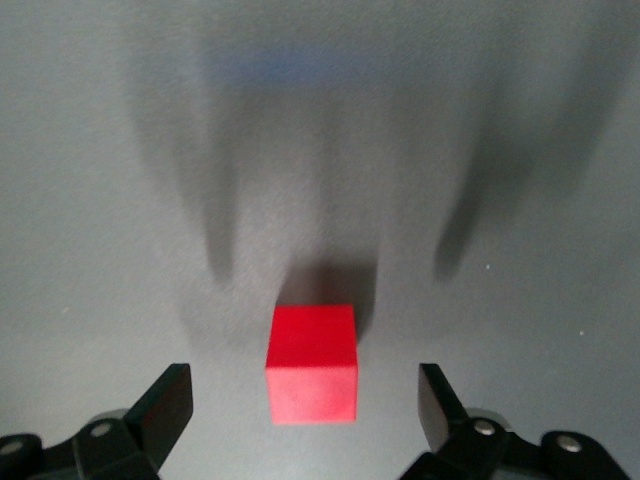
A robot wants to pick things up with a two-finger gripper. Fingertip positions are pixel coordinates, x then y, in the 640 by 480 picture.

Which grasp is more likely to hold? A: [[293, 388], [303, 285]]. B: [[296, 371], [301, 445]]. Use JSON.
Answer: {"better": "A", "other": "finger_hits_object"}

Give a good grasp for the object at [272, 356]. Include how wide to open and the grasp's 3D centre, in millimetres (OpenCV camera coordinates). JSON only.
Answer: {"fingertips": [[250, 343], [379, 341]], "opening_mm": 56, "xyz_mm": [-3, 44, 169]}

